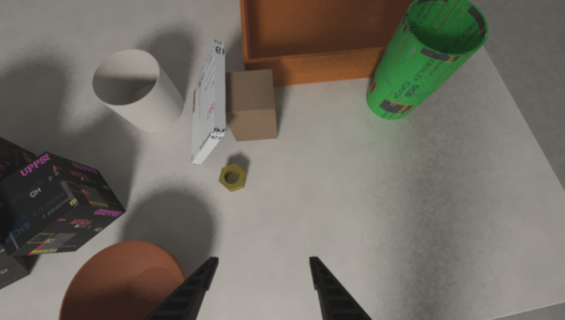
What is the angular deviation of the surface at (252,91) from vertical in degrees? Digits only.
90

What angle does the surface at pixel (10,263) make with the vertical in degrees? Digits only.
0

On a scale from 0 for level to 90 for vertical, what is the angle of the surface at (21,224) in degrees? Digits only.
0

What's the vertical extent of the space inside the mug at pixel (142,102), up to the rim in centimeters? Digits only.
8

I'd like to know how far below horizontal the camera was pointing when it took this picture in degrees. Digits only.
72

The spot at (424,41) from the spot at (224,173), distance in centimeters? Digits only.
37

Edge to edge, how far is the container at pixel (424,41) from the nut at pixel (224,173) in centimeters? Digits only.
25

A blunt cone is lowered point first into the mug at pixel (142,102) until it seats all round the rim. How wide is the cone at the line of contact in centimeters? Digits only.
10

